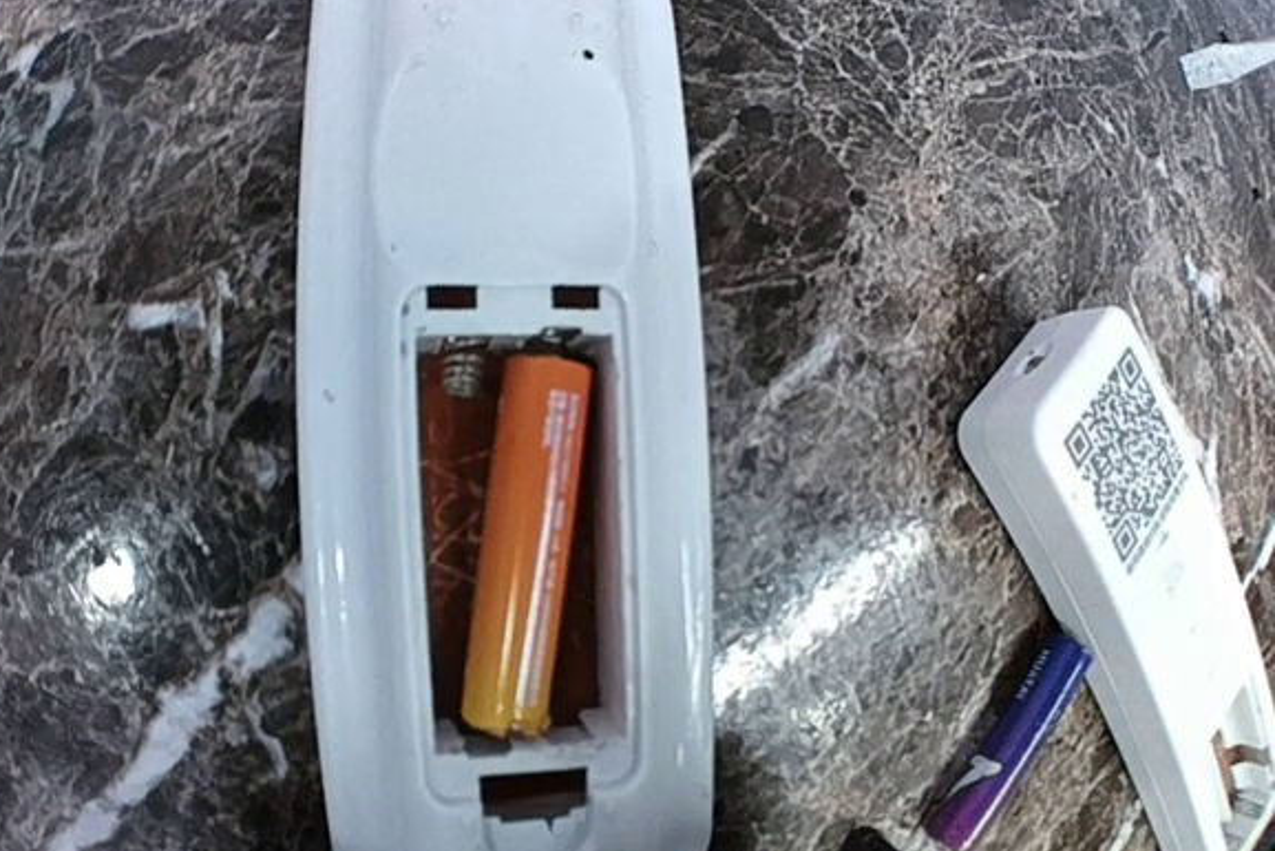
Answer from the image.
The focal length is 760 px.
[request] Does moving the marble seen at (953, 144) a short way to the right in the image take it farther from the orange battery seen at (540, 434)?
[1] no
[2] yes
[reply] 2
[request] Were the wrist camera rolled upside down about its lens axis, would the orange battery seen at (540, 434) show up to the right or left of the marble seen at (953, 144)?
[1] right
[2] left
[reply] 1
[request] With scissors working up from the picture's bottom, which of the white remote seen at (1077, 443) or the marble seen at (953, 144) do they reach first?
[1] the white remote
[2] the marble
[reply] 1
